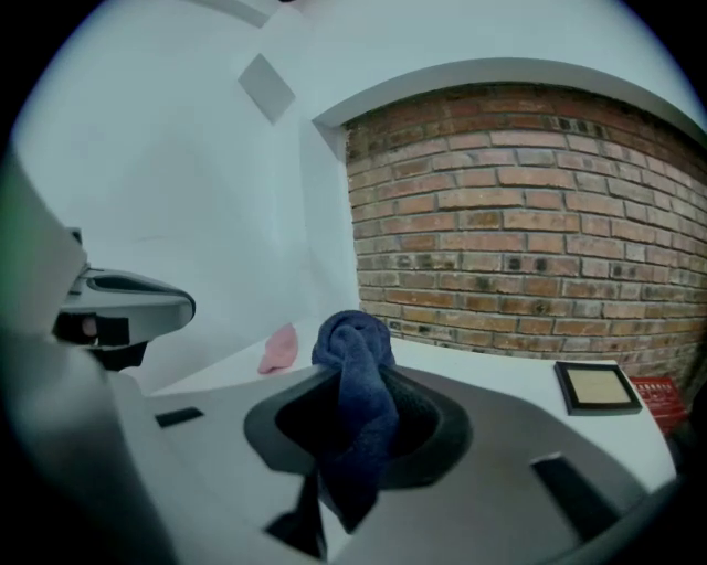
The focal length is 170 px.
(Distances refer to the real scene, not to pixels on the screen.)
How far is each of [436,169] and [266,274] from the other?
24.18 inches

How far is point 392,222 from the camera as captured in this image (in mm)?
514

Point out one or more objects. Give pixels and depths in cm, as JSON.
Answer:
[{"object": "blue cloth", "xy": [357, 396], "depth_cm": 7.1}]

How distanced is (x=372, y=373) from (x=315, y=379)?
3.1cm

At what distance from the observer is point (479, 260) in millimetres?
404

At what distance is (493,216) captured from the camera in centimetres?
35.8

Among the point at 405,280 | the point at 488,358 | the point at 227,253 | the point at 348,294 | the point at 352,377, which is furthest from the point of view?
the point at 348,294

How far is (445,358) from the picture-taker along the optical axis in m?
0.276

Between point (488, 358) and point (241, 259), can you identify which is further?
point (241, 259)

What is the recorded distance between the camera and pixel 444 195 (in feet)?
1.356

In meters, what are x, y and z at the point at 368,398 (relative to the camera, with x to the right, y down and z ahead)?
(0.004, 0.056, 0.070)

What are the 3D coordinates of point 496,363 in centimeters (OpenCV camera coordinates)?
(24.3, 14.5, 22.9)

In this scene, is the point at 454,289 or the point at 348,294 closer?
the point at 454,289

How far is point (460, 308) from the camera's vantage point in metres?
0.460

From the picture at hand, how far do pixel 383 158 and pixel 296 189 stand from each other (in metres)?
0.301

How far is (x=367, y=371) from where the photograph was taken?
0.263 ft

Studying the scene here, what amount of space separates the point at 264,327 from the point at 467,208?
0.710 meters

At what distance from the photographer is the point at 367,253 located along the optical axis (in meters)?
0.588
